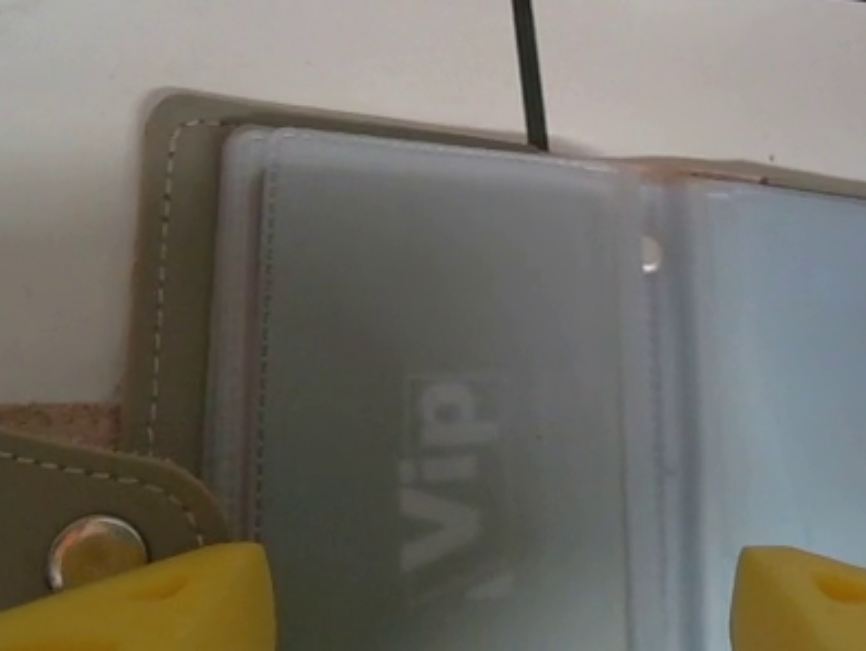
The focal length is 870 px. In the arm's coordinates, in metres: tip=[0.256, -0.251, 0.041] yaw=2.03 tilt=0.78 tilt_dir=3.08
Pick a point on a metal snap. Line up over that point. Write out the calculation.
Metal snap: pixel (91, 553)
Going straight down, the gripper lands at: (424, 560)
Gap right in the image ~ -0.041 m
Gap up in the image ~ 0.003 m
Image right, in the arm's axes = (cos(yaw), sin(yaw)) = (cos(2.03), sin(2.03)) = (-0.443, 0.896)
Image up, in the arm's axes = (-sin(yaw), cos(yaw)) = (-0.896, -0.443)
Move = gap right * image right + gap up * image up = -0.041 * (-0.443, 0.896) + 0.003 * (-0.896, -0.443) = (0.015, -0.038) m
Goal = tip + move = (0.256, -0.251) + (0.015, -0.038) = (0.271, -0.289) m
Length of the move = sqrt(0.015**2 + (-0.038)**2) = 0.041 m
Lined up before the move (within 0.02 m)? 0.041 >= 0.02, so no
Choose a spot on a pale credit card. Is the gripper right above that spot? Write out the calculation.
Pale credit card: pixel (453, 495)
Going straight down, the gripper lands at: (424, 560)
Gap right in the image ~ 0.004 m
Gap up in the image ~ 0.008 m
Image right, in the arm's axes = (cos(yaw), sin(yaw)) = (cos(2.03), sin(2.03)) = (-0.443, 0.896)
Image up, in the arm's axes = (-sin(yaw), cos(yaw)) = (-0.896, -0.443)
Move = gap right * image right + gap up * image up = 0.004 * (-0.443, 0.896) + 0.008 * (-0.896, -0.443) = (-0.009, 0.000) m
Goal = tip + move = (0.256, -0.251) + (-0.009, 0.000) = (0.247, -0.251) m
Length of the move = sqrt((-0.009)**2 + 0.000**2) = 0.009 m
Lined up (within 0.02 m)? 0.009 < 0.02, so yes
